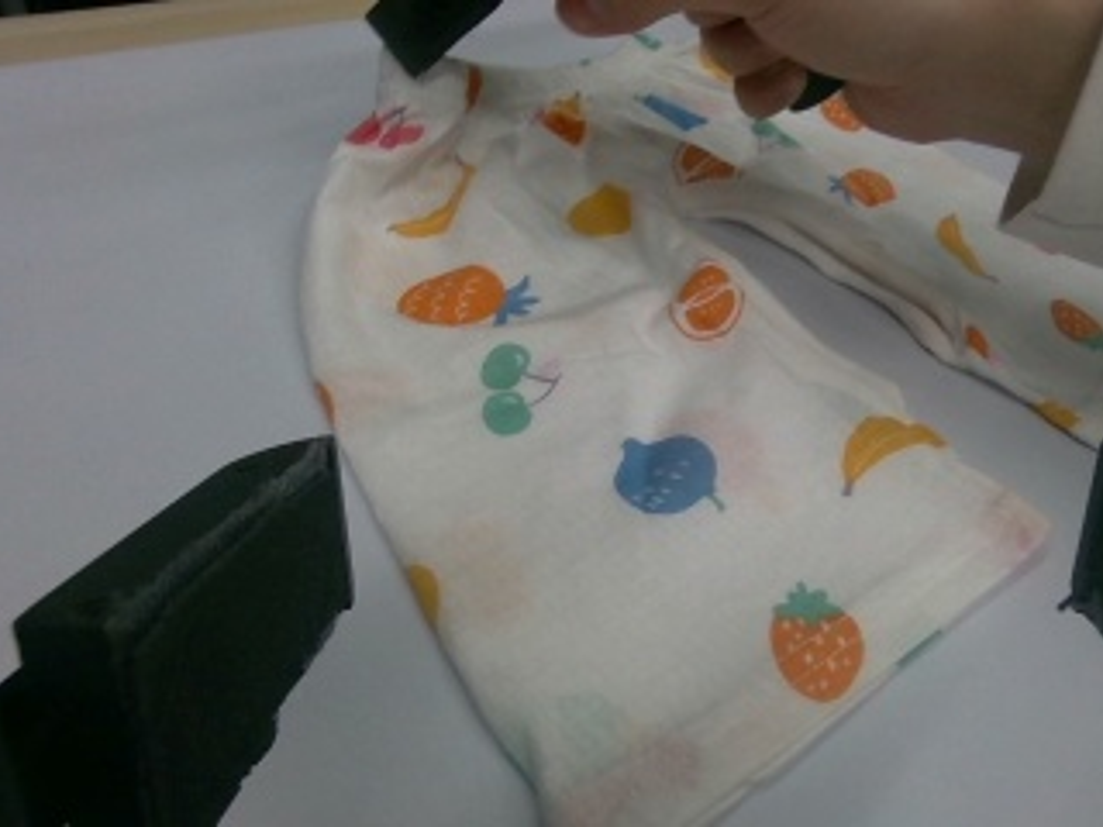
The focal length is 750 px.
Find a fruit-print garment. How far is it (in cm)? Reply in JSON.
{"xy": [691, 532], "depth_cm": 19.8}
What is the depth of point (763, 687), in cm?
17.2
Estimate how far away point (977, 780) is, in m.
0.17
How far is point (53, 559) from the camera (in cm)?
16.6
